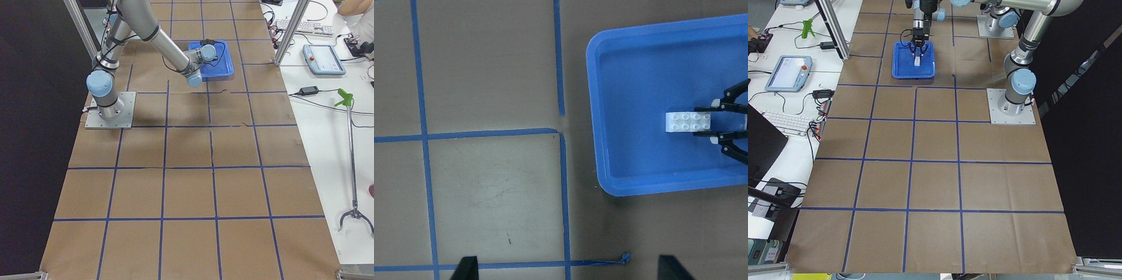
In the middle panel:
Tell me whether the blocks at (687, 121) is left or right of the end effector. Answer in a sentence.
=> It's right for the blocks at (687, 121).
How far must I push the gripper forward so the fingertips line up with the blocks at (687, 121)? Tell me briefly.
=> Estimated 12.8 inches.
